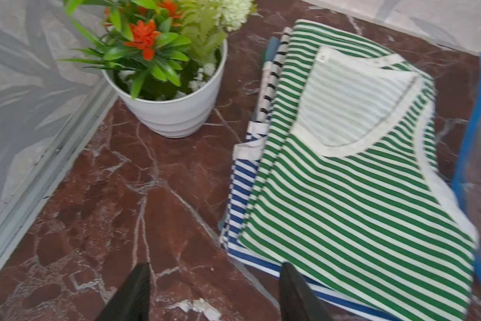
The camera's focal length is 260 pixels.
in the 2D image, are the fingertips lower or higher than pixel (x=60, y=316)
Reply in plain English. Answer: In the 2D image, the fingertips appear higher than pixel (x=60, y=316).
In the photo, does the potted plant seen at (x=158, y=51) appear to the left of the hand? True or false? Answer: True.
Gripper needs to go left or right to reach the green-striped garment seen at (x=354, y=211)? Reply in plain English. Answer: Horizontally, the green-striped garment seen at (x=354, y=211) is offset from the gripper to the right.
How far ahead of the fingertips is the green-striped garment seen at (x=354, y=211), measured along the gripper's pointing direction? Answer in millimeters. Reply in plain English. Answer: The remaining forward travel before the fingers are even with the green-striped garment seen at (x=354, y=211) is 137 millimeters.
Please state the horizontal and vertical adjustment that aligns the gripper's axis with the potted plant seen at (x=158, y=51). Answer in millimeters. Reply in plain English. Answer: The sideways and vertical offset from the gripper's axis to the potted plant seen at (x=158, y=51) is 48 millimeters left and 41 millimeters up.
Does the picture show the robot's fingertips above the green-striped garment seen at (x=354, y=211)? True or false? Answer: False.
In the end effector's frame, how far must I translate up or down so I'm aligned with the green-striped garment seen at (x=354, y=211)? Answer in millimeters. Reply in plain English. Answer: The TCP, moving up or down in the gripper's own frame to center on the green-striped garment seen at (x=354, y=211), needs to go 98 millimeters down.
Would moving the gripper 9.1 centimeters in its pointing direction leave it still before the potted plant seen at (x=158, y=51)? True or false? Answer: True.
